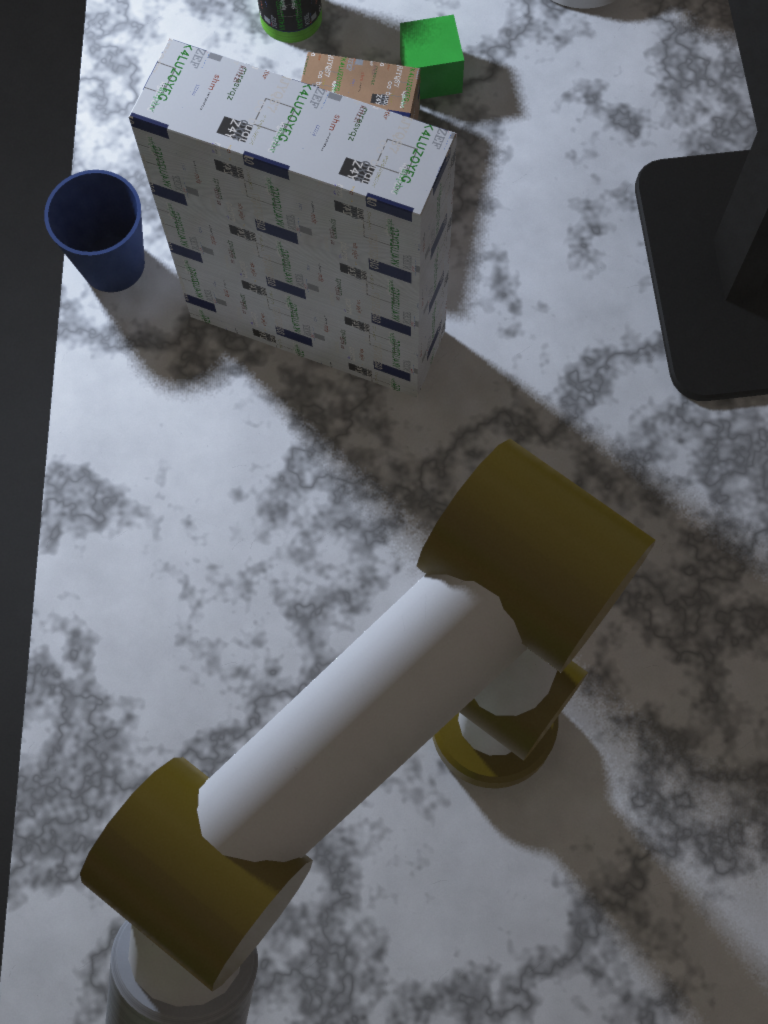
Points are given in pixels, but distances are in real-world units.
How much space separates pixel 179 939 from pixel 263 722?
47.8 centimetres

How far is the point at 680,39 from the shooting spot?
1.290 m

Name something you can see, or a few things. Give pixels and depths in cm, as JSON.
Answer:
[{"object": "box", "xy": [301, 213], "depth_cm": 96.8}]

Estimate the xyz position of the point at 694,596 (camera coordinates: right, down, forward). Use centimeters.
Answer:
(23.8, 6.5, 113.0)

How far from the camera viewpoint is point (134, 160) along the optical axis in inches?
49.54

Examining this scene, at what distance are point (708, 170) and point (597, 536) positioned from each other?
2.369 feet

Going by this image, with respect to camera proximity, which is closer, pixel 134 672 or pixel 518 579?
pixel 518 579

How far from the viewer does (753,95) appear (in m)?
1.151

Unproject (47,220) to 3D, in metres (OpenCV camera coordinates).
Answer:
(-0.262, -0.227, 1.145)

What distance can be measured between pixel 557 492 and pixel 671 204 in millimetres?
681

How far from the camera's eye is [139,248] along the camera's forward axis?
1179mm

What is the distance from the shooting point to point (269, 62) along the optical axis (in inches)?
50.70

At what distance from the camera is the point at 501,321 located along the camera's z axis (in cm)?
120.6

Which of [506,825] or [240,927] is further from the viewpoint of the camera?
[506,825]

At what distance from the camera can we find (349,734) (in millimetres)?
620

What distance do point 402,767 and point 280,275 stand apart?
37.3 centimetres

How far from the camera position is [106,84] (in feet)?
4.209
